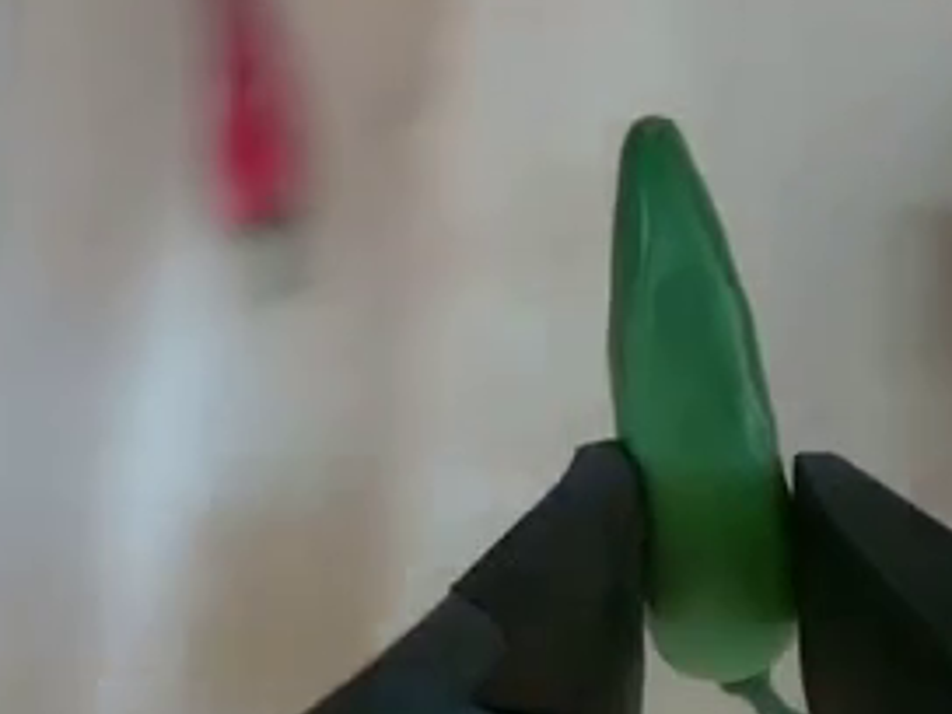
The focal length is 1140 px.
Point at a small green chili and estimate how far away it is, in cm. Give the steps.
Location: (687, 404)
Endpoints: (629, 449), (774, 424)
Size in pixels = sqrt((774 - 629)**2 + (449 - 424)**2) = 147 px
True size ~ 1.3 cm
Depth = focal length * true size / size in pixels = 1140 * 1.3 / 147 = 10.1 cm
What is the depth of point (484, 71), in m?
0.204
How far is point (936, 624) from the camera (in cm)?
7.0
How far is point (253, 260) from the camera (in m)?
0.194
